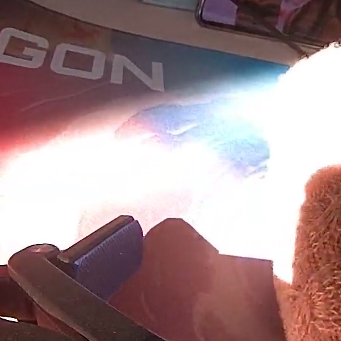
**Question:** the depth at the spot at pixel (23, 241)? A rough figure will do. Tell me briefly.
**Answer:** Close to 0.16 m.

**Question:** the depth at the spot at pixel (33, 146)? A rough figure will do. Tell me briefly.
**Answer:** Close to 0.19 m.

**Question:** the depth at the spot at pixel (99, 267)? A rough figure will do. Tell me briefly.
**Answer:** Close to 0.12 m.

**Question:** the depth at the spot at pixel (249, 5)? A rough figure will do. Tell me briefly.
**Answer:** Close to 0.31 m.

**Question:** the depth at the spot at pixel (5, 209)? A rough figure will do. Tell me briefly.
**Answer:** Close to 0.16 m.

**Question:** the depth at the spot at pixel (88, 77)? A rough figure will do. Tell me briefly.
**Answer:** Close to 0.24 m.

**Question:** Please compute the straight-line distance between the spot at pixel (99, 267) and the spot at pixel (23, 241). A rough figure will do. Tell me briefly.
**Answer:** About 0.05 m, straight-line.

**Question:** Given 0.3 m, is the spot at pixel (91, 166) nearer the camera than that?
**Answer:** Yes

